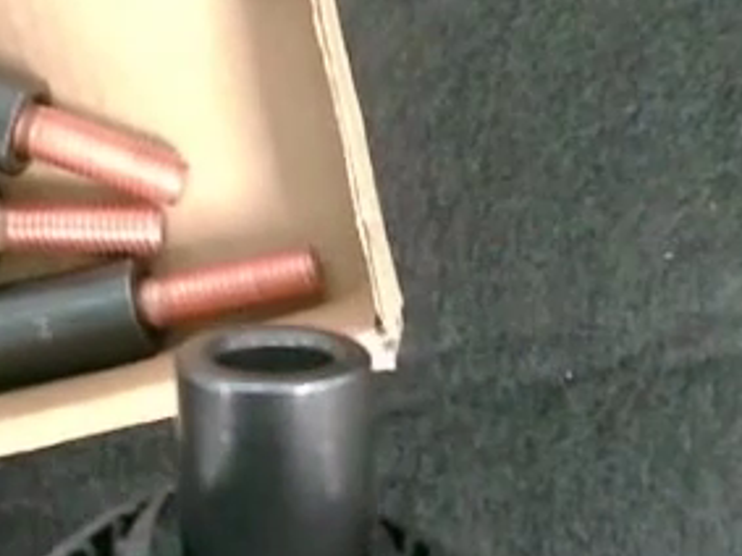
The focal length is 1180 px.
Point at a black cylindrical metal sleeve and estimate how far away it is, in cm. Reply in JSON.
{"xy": [271, 399], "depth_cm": 11.3}
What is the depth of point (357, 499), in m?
0.12
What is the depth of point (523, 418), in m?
0.21
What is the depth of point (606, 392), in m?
0.21
